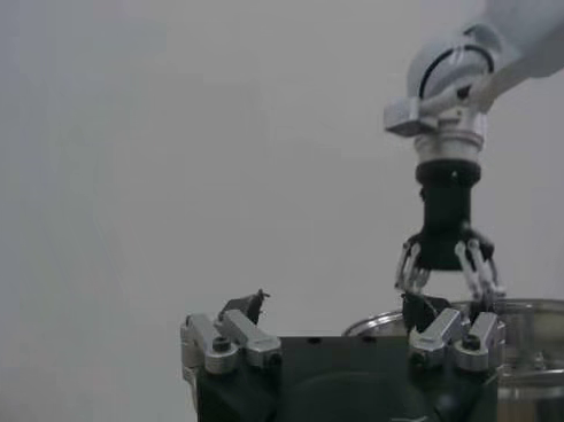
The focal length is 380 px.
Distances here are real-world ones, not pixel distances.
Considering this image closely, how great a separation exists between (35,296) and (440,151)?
26.96 inches

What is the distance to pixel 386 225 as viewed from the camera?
725 mm

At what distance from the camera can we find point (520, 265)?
2.423 ft

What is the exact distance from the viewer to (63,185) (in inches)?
27.01

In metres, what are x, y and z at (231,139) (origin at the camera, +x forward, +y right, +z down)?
(0.713, -0.092, -0.133)

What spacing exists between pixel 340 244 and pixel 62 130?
53.4 cm

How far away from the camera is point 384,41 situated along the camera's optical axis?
2.431 ft

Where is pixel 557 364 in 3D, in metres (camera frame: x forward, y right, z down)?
(0.399, 0.313, 0.174)

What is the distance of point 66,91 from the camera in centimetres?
69.1

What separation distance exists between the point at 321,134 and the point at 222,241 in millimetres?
274

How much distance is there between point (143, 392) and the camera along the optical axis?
679mm

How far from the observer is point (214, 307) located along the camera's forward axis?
2.285ft

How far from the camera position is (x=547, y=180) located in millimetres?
756

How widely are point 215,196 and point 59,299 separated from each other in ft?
1.038

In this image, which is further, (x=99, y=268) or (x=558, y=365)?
(x=99, y=268)

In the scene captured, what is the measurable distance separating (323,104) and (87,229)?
0.482 meters

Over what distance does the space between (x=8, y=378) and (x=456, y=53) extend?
0.821 m

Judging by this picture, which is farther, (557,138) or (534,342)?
(557,138)

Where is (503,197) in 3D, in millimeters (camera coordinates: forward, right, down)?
(746, 461, -28)

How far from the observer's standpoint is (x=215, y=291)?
69.8 centimetres
